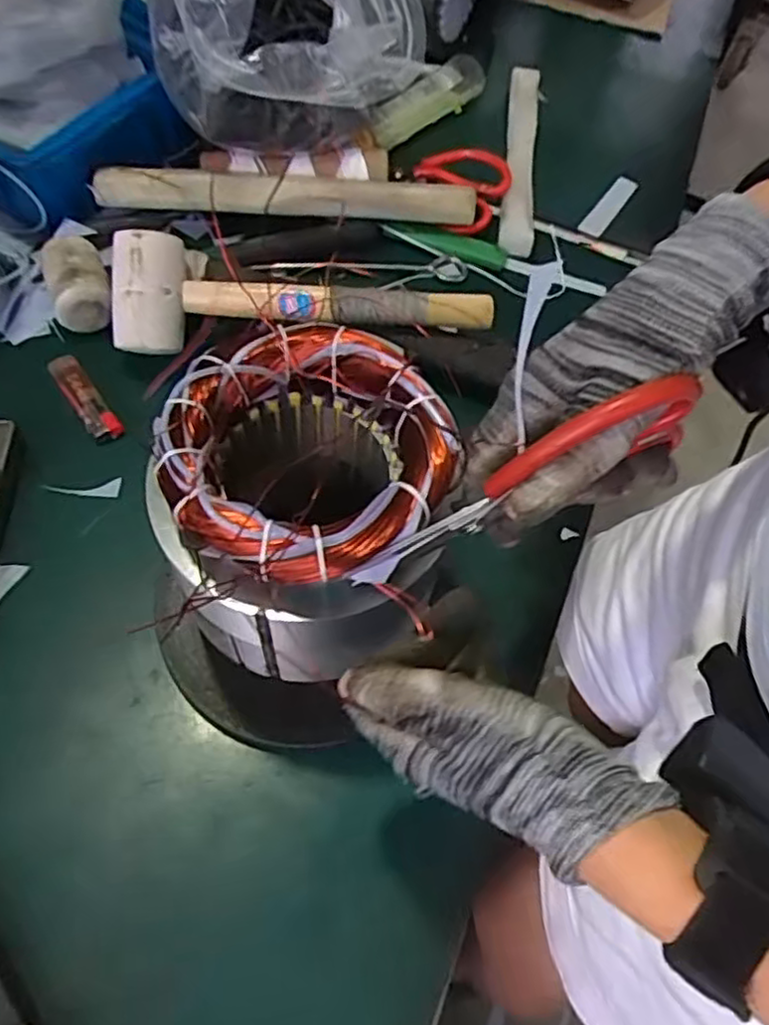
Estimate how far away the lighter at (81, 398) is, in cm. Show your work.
Edges: (56, 358), (113, 439)
Real size ≈ 7.7 cm
Apparent size = √((113 − 56)² + (439 − 358)²) = 99 px
Focal length ≈ 700 px
Depth = focal length × real size ÷ apparent size = 700 × 7.7 ÷ 99 = 54.4 cm
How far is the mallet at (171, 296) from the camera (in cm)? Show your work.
Edges: (112, 296), (492, 296)
Real size ≈ 30.5 cm
Apparent size = 492 − 112 = 380 px
Depth = focal length × real size ÷ apparent size = 700 × 30.5 ÷ 380 = 56.2 cm
